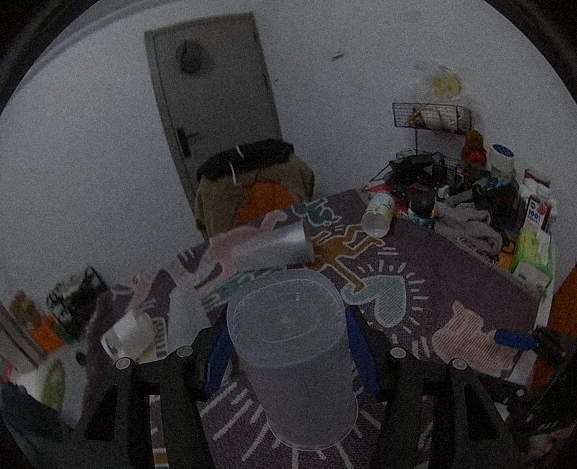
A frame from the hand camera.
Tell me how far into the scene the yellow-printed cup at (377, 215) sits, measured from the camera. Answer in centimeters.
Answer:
42.6 centimeters
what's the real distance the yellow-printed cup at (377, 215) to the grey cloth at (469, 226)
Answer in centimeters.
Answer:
21.8 centimeters
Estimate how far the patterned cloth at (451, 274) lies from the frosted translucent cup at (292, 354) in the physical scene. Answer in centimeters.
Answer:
37.4 centimeters
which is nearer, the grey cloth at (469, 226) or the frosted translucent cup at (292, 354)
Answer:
the frosted translucent cup
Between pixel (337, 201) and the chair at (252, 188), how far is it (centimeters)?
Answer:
62.0 centimeters
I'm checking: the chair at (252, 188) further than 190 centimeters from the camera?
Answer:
no
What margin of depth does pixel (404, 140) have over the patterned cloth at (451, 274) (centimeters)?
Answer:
46.4 centimeters
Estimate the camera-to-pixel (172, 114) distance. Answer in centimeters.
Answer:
120.8 centimeters
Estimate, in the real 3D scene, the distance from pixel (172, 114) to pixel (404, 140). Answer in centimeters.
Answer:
149.3 centimeters
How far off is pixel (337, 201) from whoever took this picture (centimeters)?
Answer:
59.2 centimeters
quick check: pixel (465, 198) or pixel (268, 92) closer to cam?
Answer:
pixel (465, 198)
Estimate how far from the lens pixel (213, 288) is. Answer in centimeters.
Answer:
42.4 centimeters
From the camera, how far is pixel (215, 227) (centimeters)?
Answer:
103.3 centimeters
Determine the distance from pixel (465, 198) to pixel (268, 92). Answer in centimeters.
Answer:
167.4 centimeters
